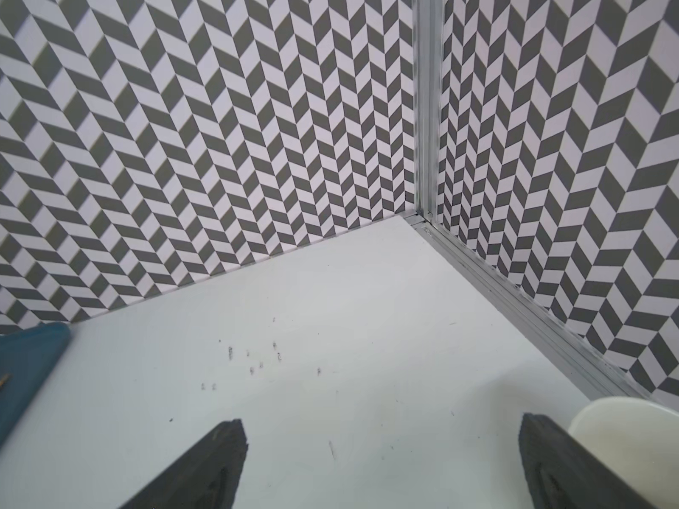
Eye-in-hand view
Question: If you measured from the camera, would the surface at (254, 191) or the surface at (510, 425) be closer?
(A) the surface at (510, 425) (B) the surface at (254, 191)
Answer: A

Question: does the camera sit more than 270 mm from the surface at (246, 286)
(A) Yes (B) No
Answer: A

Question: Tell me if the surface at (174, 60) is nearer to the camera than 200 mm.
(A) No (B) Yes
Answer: A

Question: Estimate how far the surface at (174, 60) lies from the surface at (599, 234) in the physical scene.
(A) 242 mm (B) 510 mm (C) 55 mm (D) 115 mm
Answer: B

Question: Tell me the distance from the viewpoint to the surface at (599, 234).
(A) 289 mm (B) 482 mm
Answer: A

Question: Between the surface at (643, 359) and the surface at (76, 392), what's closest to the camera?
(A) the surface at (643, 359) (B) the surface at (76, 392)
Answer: A

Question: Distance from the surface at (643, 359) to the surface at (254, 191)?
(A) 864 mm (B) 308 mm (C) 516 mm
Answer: C

